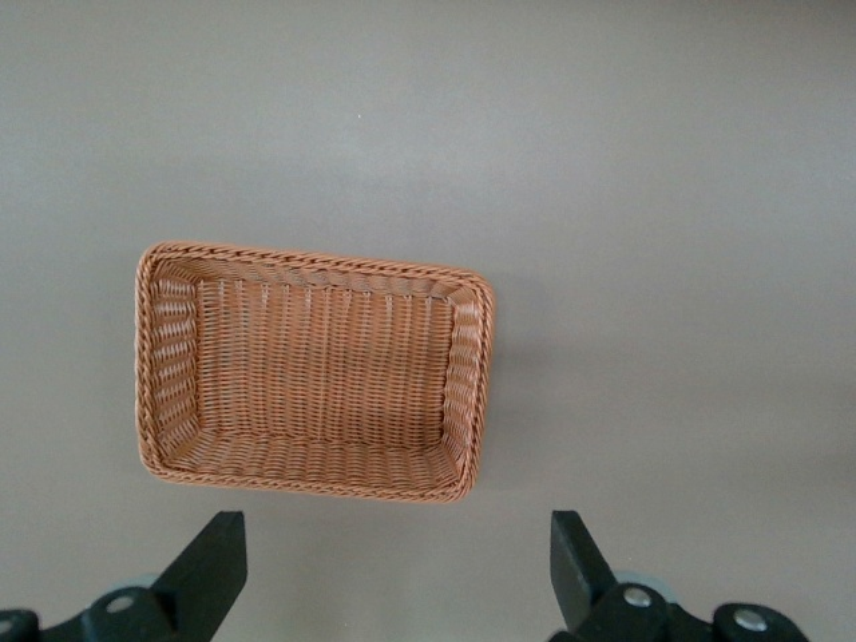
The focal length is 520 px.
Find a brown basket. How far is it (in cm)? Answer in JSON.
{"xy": [313, 373], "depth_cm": 56.5}
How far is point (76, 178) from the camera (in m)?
0.52
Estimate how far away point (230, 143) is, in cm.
52.3
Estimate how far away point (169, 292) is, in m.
0.51
